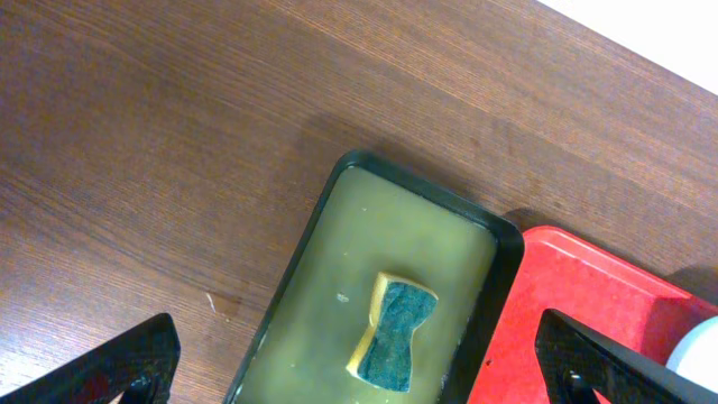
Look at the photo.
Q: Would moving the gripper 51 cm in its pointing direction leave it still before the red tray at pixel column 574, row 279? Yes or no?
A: No
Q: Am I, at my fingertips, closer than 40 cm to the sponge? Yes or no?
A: Yes
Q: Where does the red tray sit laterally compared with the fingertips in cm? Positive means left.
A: -22.5
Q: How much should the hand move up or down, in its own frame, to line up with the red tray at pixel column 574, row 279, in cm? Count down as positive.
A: 16.7
